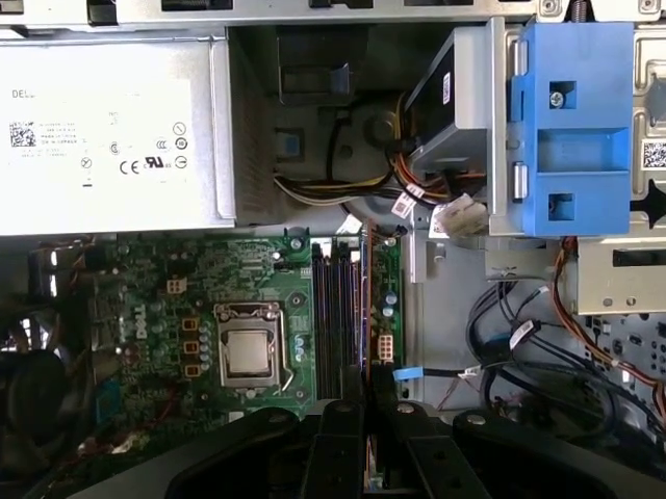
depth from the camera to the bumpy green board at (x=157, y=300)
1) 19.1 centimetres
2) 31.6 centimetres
2
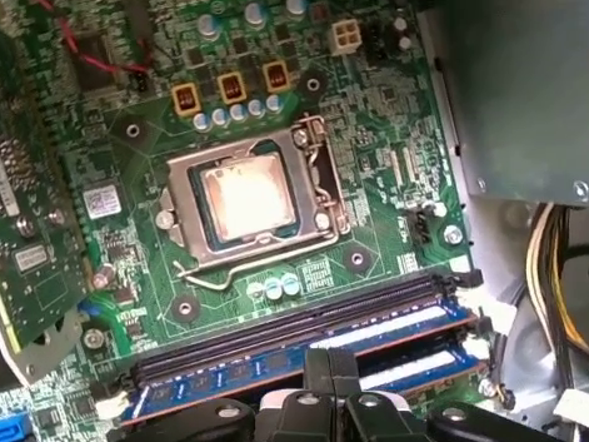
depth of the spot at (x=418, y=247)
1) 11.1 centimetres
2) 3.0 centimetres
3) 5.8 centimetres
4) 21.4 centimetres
4
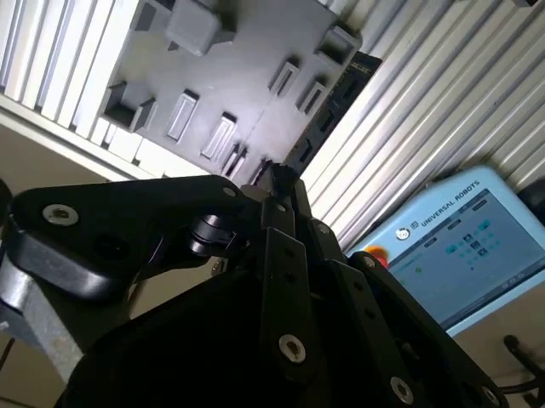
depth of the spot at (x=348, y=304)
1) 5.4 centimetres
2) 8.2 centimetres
2
